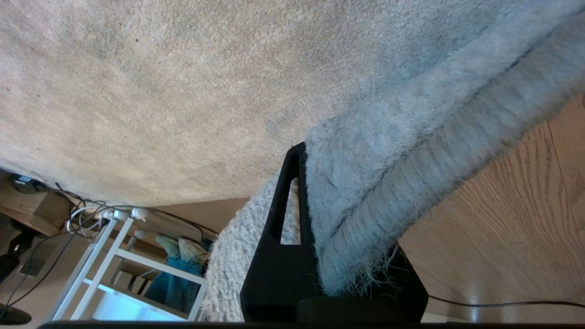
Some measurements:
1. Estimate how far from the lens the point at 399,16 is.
The depth is 0.197 m.
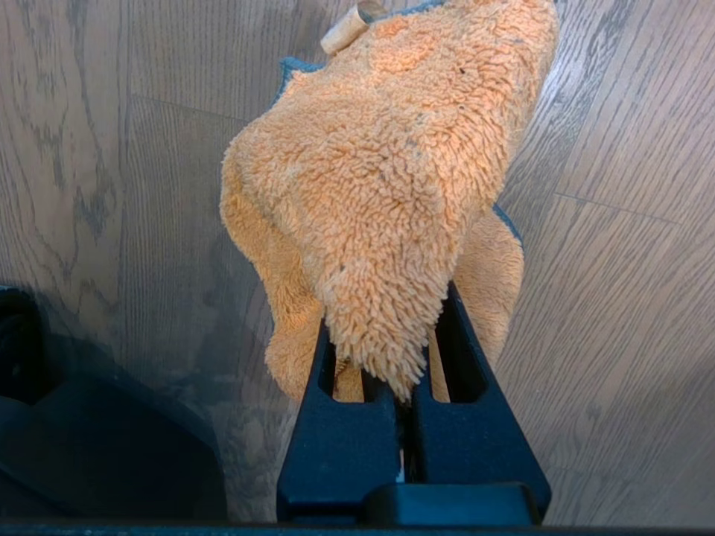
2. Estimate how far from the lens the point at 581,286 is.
The depth is 0.460 m.
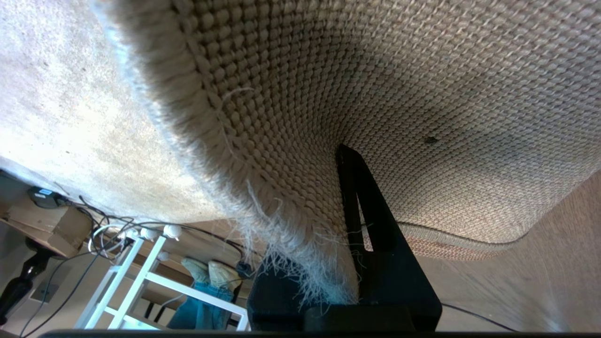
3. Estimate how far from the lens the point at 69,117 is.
The depth is 0.467 m.
